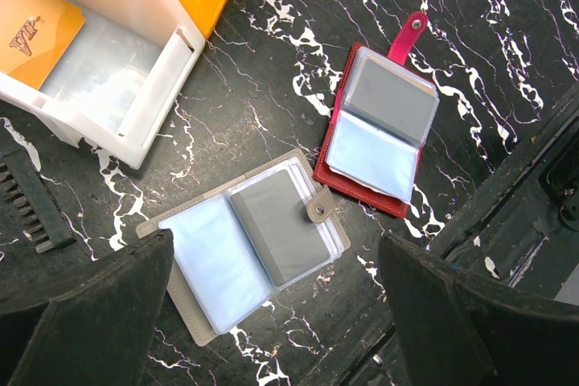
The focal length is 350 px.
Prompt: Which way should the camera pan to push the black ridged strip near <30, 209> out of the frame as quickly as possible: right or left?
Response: right

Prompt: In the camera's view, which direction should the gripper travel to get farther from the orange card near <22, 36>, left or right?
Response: right

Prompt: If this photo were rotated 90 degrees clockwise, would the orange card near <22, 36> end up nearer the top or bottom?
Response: top

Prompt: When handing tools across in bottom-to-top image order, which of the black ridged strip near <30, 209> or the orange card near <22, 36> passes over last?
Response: the orange card

